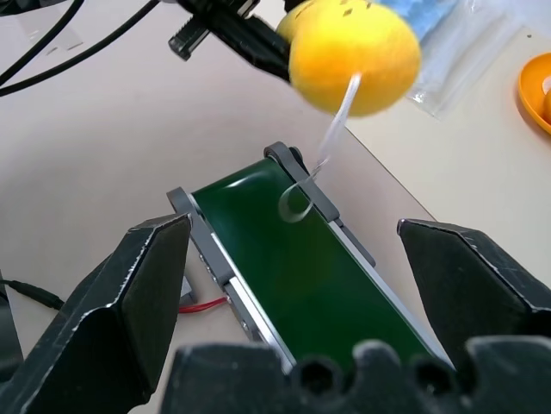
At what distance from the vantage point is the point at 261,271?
241 millimetres

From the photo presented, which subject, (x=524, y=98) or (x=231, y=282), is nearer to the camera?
(x=231, y=282)

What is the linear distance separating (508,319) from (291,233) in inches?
7.83

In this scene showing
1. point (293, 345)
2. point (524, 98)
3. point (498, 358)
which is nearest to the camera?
point (498, 358)

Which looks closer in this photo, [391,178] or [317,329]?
[317,329]

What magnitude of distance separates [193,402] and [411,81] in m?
0.182

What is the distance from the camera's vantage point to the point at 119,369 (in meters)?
0.063

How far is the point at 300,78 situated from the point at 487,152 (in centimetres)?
32.7

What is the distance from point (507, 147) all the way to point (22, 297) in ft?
1.736

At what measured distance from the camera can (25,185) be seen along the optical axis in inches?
13.44

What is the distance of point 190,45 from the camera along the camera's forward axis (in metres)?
0.214

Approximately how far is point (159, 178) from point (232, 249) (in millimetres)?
149

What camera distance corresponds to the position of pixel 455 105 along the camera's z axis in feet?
1.441

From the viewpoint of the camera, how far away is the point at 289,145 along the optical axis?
38.9 cm

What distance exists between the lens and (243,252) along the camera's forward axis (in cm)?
24.8

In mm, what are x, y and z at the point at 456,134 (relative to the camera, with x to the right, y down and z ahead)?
(227, -90, 415)

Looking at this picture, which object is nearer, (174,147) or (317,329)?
(317,329)

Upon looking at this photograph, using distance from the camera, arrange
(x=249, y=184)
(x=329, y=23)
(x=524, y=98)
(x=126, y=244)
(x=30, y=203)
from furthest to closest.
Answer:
(x=524, y=98), (x=30, y=203), (x=249, y=184), (x=329, y=23), (x=126, y=244)

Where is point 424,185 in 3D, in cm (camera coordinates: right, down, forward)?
(16.8, -2.4, 37.3)

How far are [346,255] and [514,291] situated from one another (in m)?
0.191

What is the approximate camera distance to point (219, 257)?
0.803 feet

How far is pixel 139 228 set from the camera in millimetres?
77

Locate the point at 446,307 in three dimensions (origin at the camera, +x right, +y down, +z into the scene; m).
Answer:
(0.041, 0.023, 0.080)
